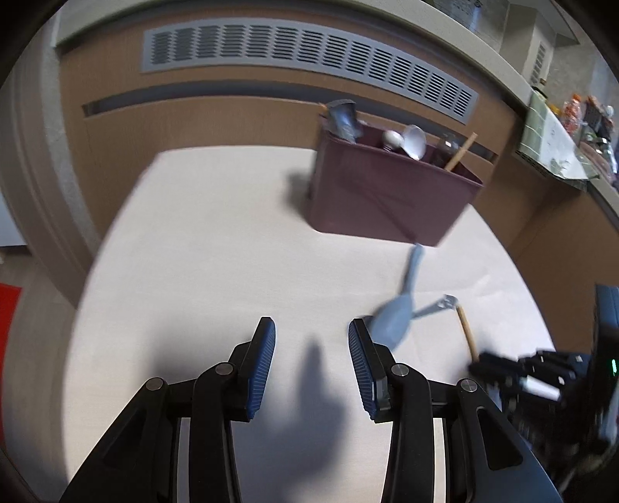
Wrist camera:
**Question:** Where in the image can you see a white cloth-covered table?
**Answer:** <201, 247>

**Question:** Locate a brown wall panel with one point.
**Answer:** <231, 108>

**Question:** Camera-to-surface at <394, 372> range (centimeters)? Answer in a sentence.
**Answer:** Measured from the camera, the surface at <394, 372> is 7.4 centimeters away.

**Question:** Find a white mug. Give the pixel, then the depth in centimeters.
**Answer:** I don't see the white mug anywhere in the frame.

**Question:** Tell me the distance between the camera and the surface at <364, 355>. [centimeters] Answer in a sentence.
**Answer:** The distance from the camera to the surface at <364, 355> comes out to 8.7 centimeters.

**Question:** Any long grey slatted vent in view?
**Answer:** yes

